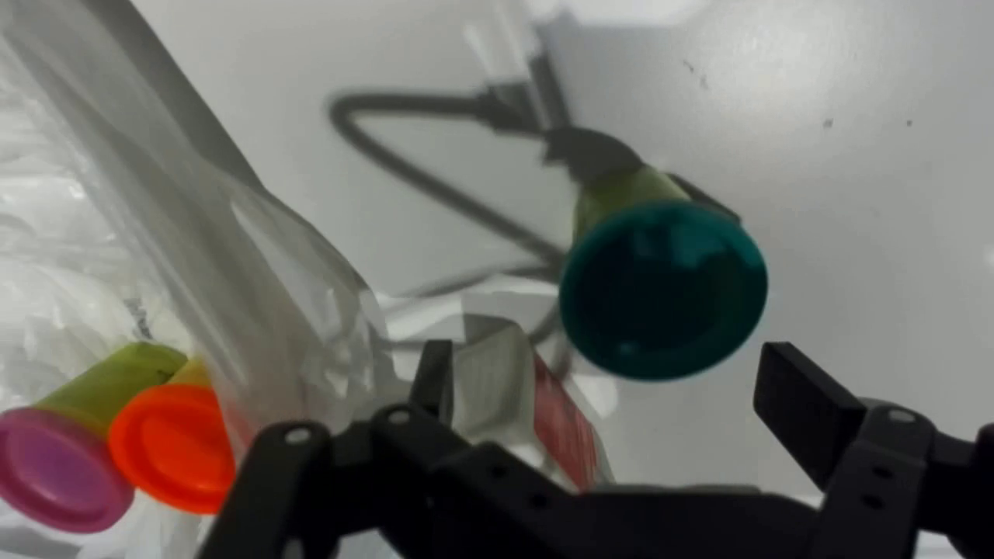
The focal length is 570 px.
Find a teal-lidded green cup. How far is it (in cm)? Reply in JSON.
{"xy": [664, 284], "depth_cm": 14.1}
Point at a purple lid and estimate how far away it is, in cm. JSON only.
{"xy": [64, 484], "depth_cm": 19.4}
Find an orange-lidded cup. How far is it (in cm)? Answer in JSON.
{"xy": [167, 439], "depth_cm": 18.3}
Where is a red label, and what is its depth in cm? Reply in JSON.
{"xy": [564, 429], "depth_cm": 19.8}
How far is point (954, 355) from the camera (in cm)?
21.0
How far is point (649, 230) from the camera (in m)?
0.133
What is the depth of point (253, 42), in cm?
16.8
